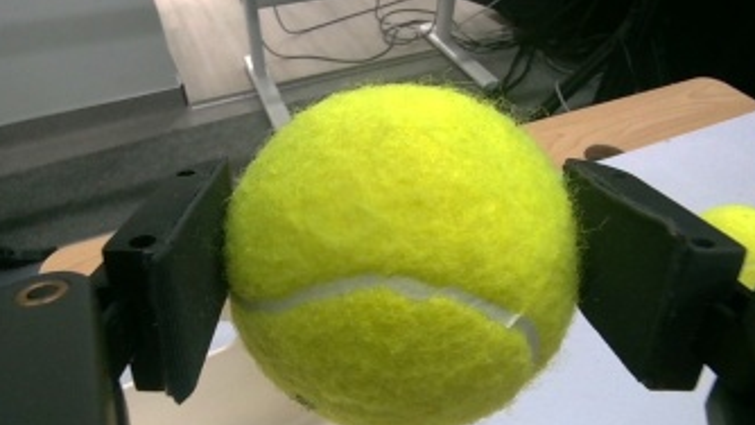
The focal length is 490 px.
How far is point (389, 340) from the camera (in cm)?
8.3
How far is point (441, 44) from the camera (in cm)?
199.2
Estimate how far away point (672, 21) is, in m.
1.39
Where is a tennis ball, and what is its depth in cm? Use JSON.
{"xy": [401, 243], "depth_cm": 8.1}
